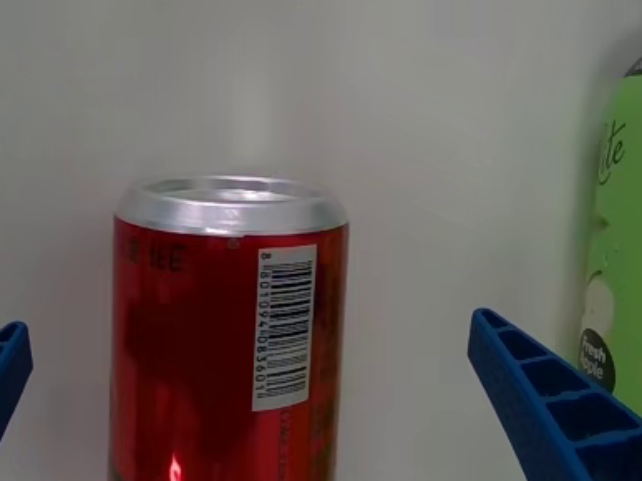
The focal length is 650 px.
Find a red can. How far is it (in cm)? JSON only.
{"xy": [229, 443], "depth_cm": 12.6}
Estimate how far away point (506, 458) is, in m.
0.206
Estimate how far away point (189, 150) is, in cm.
17.3
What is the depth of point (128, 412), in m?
0.134
